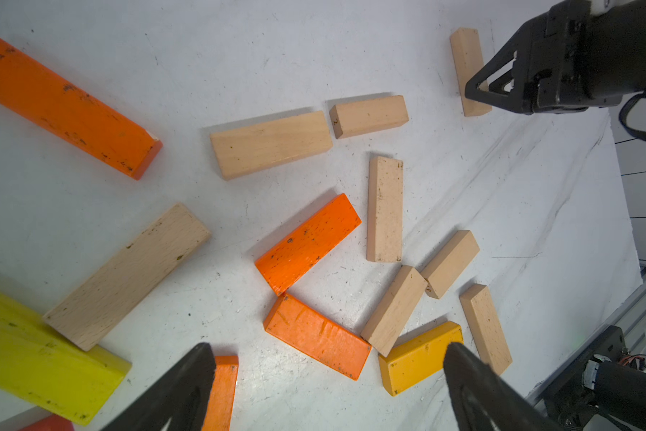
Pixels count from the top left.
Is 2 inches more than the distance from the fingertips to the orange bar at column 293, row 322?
no
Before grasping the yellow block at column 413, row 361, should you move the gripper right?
yes
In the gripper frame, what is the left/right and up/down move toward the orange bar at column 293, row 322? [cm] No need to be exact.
The in-plane displacement from the gripper axis to the orange bar at column 293, row 322 amounts to 2 centimeters left and 6 centimeters down.
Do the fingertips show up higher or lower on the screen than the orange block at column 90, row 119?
The fingertips are lower in the camera image.
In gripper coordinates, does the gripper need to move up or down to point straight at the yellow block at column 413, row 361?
Move down.
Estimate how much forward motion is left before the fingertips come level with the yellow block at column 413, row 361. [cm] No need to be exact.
8 centimeters more.
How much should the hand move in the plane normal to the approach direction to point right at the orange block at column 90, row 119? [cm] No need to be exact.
The gripper should go 14 centimeters left and 7 centimeters up.
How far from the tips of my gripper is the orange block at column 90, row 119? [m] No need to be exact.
I'd put it at 0.18 meters.
